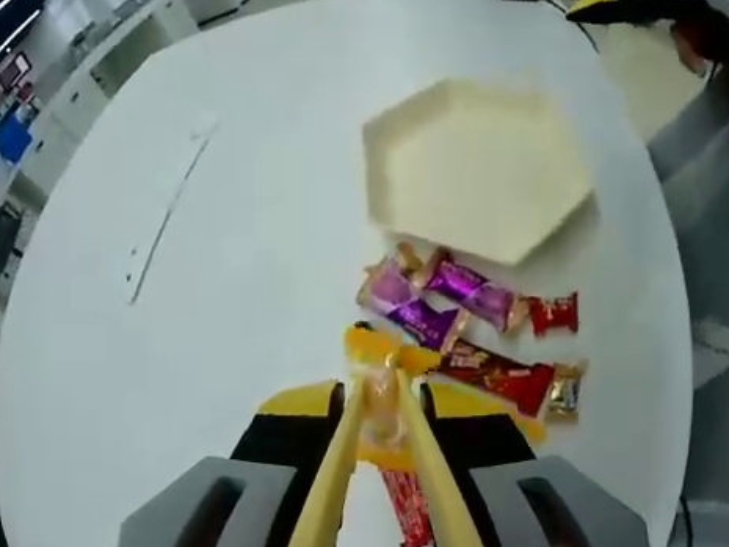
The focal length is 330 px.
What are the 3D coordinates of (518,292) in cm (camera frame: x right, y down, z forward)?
(11.9, 1.7, 23.9)

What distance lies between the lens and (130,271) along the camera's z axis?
1.143 feet

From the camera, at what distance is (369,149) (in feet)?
0.968

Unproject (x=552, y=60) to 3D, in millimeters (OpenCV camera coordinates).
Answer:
(262, -291, 334)

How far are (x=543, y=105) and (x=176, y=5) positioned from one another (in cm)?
320.4

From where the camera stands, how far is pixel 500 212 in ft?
0.866

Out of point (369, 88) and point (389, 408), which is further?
point (369, 88)

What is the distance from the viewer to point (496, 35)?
37.9 cm

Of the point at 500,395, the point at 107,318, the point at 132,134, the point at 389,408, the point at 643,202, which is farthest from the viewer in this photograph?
the point at 132,134

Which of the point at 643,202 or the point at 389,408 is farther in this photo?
the point at 643,202

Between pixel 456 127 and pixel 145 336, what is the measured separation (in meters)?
0.408

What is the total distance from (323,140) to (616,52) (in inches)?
89.45

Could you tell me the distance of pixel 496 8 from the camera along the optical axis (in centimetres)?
41.8

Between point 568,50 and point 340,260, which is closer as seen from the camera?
point 340,260

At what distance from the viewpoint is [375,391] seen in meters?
0.136

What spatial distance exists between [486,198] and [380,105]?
181 mm

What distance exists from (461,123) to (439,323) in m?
0.217

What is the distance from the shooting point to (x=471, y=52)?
36.9 cm

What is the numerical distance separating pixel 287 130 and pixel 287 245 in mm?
166

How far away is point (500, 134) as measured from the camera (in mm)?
296

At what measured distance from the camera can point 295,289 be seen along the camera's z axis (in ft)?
0.939

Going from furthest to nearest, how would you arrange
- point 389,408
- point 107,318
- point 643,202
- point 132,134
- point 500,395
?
1. point 132,134
2. point 107,318
3. point 643,202
4. point 500,395
5. point 389,408

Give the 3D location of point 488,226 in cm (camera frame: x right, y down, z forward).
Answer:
(10.3, -3.8, 26.1)
